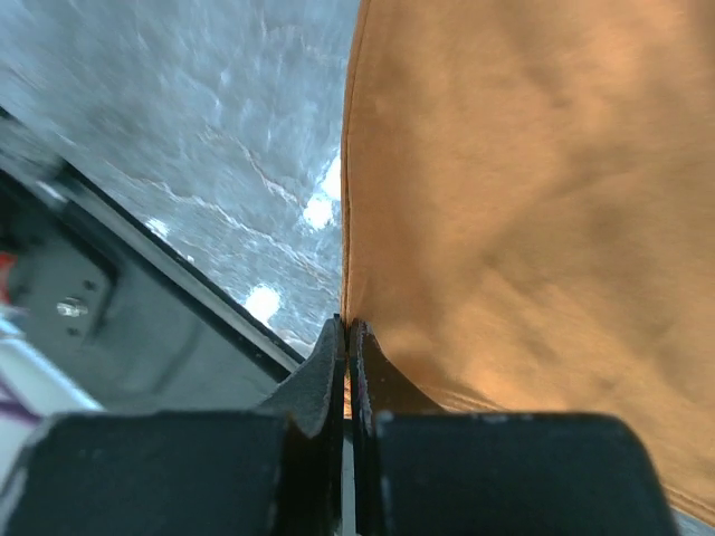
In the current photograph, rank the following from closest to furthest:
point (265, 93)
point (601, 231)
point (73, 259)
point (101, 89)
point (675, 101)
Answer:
point (675, 101) → point (601, 231) → point (265, 93) → point (101, 89) → point (73, 259)

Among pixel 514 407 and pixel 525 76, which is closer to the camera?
pixel 525 76

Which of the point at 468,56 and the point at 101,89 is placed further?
the point at 101,89

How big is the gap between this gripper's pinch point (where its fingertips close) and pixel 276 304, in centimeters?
7.2

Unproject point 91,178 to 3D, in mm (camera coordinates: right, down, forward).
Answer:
(-138, -48, 226)

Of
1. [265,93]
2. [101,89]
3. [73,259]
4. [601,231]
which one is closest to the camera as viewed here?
[601,231]

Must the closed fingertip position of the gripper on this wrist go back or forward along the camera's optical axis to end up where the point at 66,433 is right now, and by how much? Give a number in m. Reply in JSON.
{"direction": "back", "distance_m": 0.116}

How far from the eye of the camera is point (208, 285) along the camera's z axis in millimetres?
223

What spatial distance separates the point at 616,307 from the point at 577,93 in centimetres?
7.8

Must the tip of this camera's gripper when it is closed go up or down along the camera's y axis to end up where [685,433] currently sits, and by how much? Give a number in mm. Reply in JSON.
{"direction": "down", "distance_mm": 42}

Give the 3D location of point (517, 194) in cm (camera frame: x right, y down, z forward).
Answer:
(5.8, -2.7, 15.7)

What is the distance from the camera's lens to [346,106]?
16.6cm

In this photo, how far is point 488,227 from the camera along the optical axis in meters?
0.163

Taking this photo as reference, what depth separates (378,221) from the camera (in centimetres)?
17.6

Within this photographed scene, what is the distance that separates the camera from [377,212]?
0.175 meters

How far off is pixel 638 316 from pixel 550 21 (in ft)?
0.352

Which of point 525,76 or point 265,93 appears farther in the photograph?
point 265,93

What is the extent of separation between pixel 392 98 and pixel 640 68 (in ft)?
0.259

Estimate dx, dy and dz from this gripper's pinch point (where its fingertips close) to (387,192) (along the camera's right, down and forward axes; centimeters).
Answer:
(1.4, -5.1, 2.2)

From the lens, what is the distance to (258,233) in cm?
20.1

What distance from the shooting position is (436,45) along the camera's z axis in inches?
5.83

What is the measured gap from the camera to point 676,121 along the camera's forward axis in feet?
0.445

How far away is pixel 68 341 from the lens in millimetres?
266

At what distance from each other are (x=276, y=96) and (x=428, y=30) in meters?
0.065

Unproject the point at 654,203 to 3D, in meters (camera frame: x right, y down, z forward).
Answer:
(0.101, -0.022, 0.146)

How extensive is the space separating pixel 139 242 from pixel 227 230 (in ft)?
0.192

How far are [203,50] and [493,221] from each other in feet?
0.449
